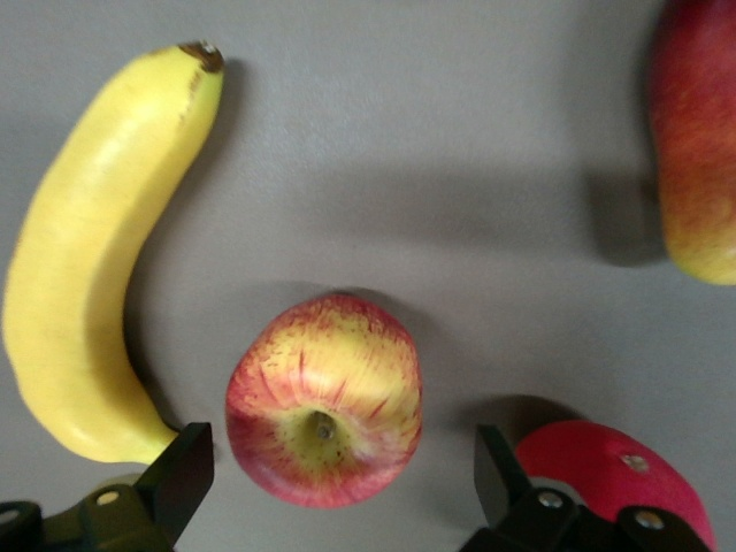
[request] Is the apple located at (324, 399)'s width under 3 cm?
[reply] No.
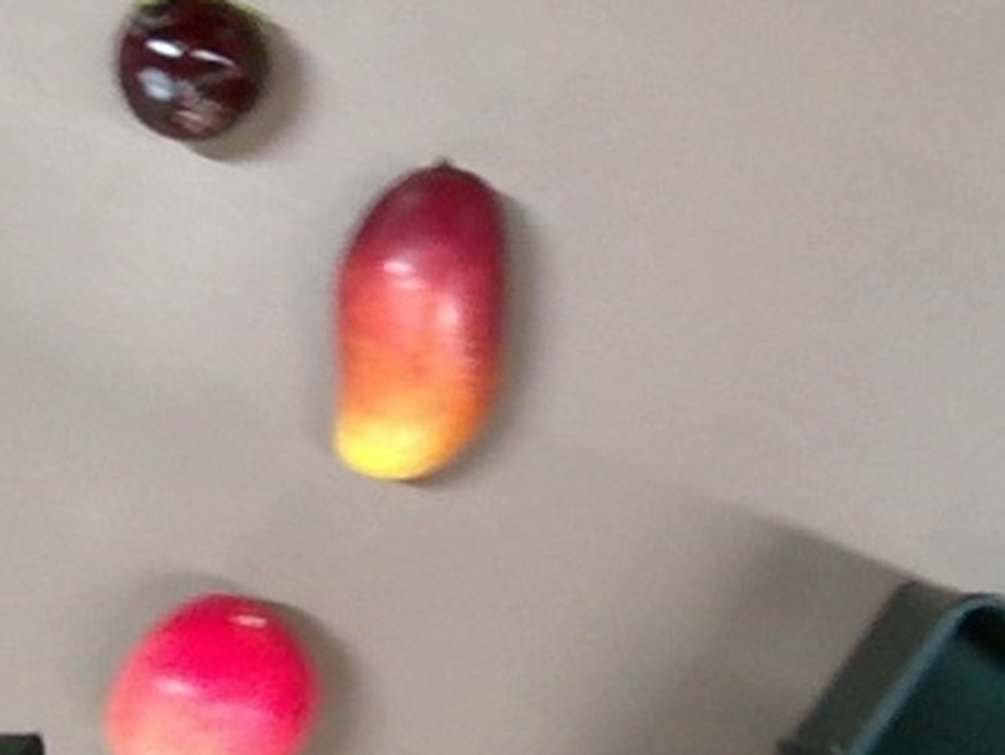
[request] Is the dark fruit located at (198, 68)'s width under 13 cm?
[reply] Yes.
